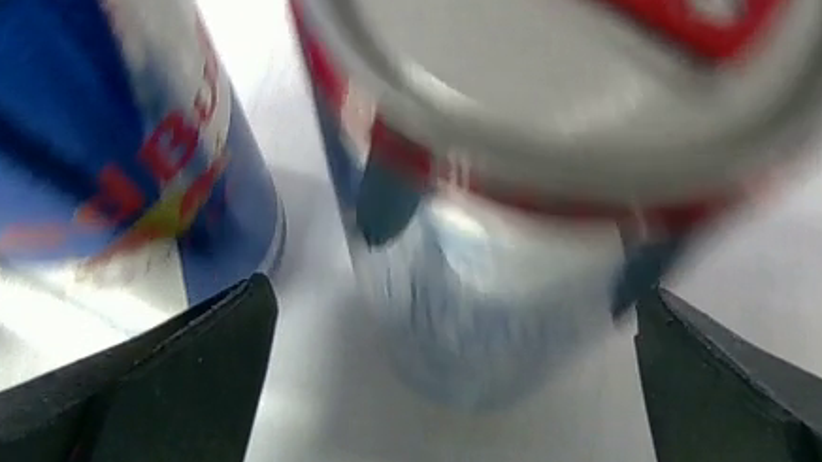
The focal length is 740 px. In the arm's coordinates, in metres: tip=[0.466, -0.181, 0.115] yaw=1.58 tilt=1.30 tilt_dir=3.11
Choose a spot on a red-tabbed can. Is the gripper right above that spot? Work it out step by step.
Red-tabbed can: at (560, 36)
Where the gripper would land: (452, 299)
Offset right in the image: about 0.001 m
Offset up in the image: about -0.008 m (measured parallel to the ground, though from here the point appears above the landing spot)
Image right, in the arm's axes = (cos(yaw), sin(yaw)) = (cos(1.58), sin(1.58)) = (-0.009, 1.000)
Image up, in the arm's axes = (-sin(yaw), cos(yaw)) = (-1.000, -0.009)
Move = offset right * image right + offset up * image up = 0.001 * (-0.009, 1.000) + (-0.008) * (-1.000, -0.009) = (0.008, 0.001) m
Target = tip + move = (0.466, -0.181) + (0.008, 0.001) = (0.474, -0.180) m
Distance to move = sqrt(0.008^2 + 0.001^2) = 0.008 m
Lined up (within 0.02 m)? 0.008 < 0.02, so yes
